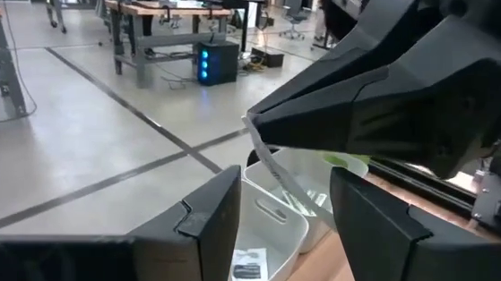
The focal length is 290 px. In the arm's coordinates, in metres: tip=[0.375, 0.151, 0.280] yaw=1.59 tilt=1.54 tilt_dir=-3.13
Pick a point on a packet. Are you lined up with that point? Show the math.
Packet: at (247, 266)
Spot straight below the gripper: (289, 184)
Offset right in the image ≈ 0.008 m (as if seen from straight overhead; perspective puts the point's pixel left of the landing spot)
Offset up in the image ≈ 0.197 m (as if seen from straight overhead; perspective puts the point's pixel below the landing spot)
Image right, in the arm's axes = (cos(yaw), sin(yaw)) = (cos(1.59), sin(1.59)) = (-0.019, 1.000)
Image up, in the arm's axes = (-sin(yaw), cos(yaw)) = (-1.000, -0.019)
Move = offset right × image right + offset up × image up = 0.008 × (-0.019, 1.000) + 0.197 × (-1.000, -0.019) = (-0.197, 0.004) m
Goal = tip + move = (0.375, 0.151) + (-0.197, 0.004) = (0.178, 0.155) m
Distance to move = √((-0.197)² + 0.004²) = 0.197 m
Lined up (within 0.02 m)? 0.197 ≥ 0.02, so no
